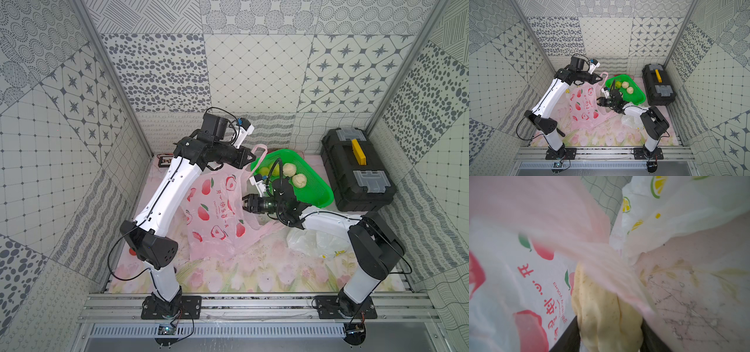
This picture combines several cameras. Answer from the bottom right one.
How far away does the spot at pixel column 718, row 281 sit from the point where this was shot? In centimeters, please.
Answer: 15.7 cm.
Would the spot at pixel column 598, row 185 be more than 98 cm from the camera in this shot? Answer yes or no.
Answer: no
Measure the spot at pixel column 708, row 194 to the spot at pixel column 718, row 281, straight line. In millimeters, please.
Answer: Best guess: 126 mm.
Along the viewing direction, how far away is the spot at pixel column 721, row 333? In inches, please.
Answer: About 5.6 in from the camera.
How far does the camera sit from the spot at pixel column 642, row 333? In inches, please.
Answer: I'd estimate 3.0 in.
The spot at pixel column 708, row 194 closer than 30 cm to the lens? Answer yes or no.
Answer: yes
